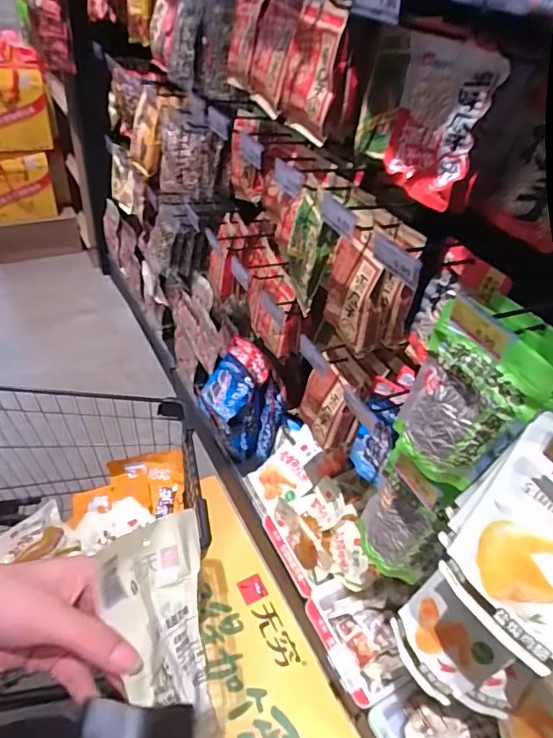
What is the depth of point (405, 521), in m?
0.879
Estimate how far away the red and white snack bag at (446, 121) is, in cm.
78.4
